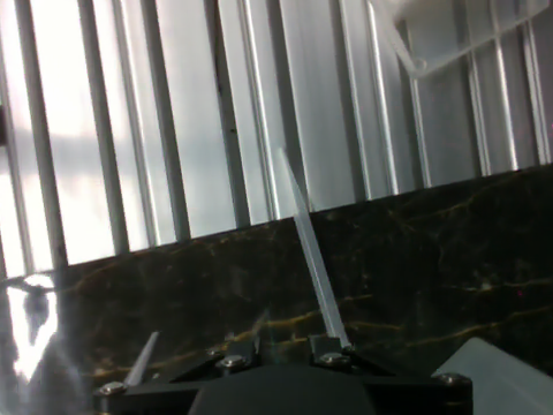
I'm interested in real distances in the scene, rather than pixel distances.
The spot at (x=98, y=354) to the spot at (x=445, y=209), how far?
24.4 cm
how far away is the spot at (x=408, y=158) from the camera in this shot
34.0 cm
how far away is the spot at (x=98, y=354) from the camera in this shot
34.2 cm
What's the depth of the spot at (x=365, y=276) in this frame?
34.0 cm
